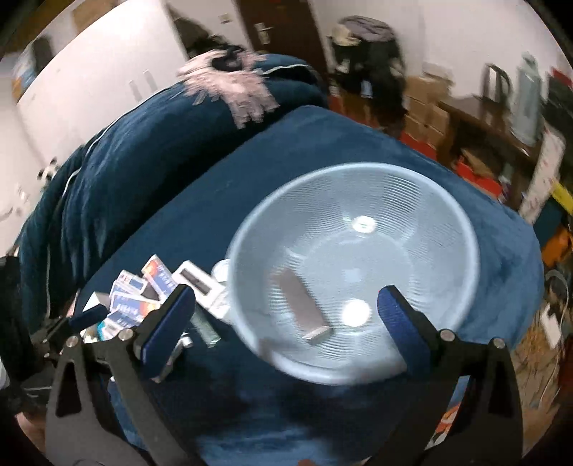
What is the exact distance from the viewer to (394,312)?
0.09 meters

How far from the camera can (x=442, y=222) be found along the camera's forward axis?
0.654 ft

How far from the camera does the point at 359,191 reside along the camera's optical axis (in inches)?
11.69

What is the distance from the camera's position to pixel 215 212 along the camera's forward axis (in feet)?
1.55

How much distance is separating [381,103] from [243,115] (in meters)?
1.30

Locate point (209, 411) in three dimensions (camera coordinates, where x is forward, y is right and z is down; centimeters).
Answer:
(19.1, -9.1, 22.2)

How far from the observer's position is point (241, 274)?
0.796ft

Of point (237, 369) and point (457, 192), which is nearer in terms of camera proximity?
point (237, 369)

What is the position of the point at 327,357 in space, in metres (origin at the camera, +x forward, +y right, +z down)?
(0.187, 0.043, 0.125)

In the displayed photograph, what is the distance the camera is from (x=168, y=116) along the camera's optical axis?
525 mm

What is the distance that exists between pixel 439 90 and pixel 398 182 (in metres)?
1.41

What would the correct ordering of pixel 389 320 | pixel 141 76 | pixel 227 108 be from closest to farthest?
pixel 389 320
pixel 227 108
pixel 141 76

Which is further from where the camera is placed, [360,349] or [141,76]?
[141,76]

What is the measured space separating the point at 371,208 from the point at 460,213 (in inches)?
5.37

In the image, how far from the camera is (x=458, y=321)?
0.391ft

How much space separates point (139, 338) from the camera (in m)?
0.06

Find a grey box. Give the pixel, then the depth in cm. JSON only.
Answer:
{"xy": [301, 305], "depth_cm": 23.8}

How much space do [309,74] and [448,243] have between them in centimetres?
90.5
